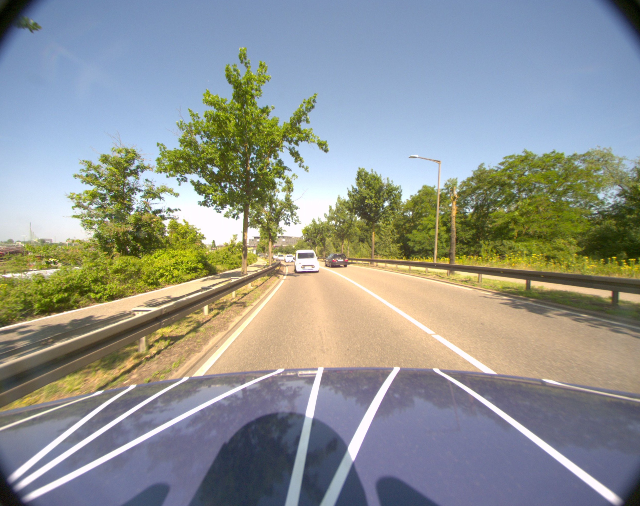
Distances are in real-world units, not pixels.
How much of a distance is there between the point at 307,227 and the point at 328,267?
114ft

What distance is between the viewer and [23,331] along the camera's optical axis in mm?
4563

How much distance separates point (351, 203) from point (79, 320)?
19.6 meters

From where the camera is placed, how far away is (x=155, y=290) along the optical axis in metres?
8.82

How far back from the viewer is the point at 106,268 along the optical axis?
24.3ft

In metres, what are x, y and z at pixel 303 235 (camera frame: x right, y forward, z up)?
(-4.59, 58.97, 5.35)

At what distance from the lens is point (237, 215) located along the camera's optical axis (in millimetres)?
19924

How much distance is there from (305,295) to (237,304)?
2719mm

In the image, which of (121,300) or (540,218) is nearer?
(121,300)

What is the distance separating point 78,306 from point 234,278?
799cm

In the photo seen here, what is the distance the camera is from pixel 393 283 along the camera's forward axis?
11061 mm

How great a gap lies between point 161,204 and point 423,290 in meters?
13.9

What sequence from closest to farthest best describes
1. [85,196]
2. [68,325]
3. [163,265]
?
[68,325], [163,265], [85,196]

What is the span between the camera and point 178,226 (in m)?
16.6

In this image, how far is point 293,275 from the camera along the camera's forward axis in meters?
16.6

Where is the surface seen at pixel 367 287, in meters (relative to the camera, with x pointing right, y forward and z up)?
(2.06, 10.12, -1.45)

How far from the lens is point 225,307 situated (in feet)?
21.7

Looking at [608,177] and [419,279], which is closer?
[419,279]

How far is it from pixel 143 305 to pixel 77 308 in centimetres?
143

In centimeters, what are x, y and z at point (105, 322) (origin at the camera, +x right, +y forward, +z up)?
(-503, 523, -156)

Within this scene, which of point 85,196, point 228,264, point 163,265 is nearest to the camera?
point 163,265

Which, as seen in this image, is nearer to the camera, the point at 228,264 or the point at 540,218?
the point at 228,264

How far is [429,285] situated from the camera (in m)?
10.0
